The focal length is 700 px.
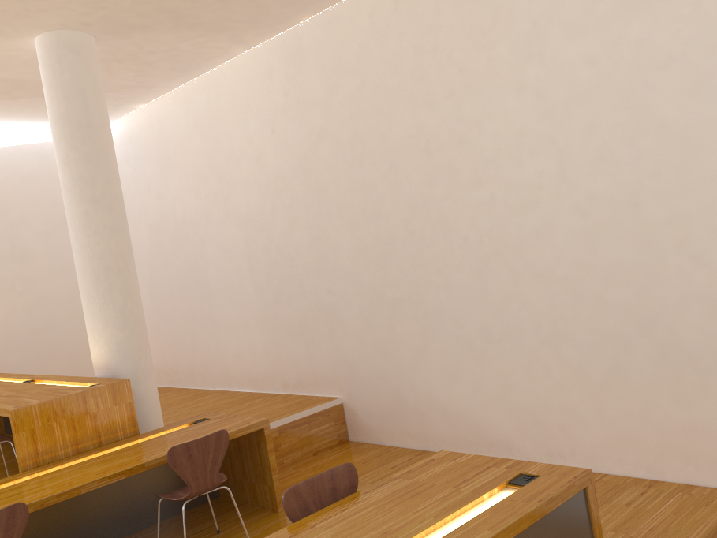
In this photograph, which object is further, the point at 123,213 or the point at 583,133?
the point at 123,213

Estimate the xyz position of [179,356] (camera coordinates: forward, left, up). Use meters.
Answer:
(7.98, 2.04, -1.00)

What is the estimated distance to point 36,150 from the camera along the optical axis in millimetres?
8025

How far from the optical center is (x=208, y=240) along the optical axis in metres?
7.16

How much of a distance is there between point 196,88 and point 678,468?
5392 mm

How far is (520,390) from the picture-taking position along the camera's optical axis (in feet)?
15.0

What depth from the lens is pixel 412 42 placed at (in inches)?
189

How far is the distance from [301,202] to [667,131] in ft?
10.3

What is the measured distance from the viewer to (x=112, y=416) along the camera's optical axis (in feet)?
15.3

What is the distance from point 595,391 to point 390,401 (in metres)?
1.79

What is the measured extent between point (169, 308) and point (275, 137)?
2.87 m

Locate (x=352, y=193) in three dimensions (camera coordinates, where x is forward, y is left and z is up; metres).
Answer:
(5.48, 0.04, 0.59)

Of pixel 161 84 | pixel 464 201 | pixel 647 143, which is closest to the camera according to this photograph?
pixel 647 143

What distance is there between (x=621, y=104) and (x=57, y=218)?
21.5ft

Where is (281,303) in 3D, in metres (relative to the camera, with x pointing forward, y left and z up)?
(6.38, 0.70, -0.31)

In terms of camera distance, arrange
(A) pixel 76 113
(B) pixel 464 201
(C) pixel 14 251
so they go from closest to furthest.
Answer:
(B) pixel 464 201, (A) pixel 76 113, (C) pixel 14 251

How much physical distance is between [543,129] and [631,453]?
1.97 metres

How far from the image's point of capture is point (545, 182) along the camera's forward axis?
421 cm

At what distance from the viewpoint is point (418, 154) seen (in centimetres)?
492

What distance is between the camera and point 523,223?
4371 millimetres

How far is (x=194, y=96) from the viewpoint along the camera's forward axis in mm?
6961

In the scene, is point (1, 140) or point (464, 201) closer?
point (464, 201)

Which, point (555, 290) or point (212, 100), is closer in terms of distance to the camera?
point (555, 290)
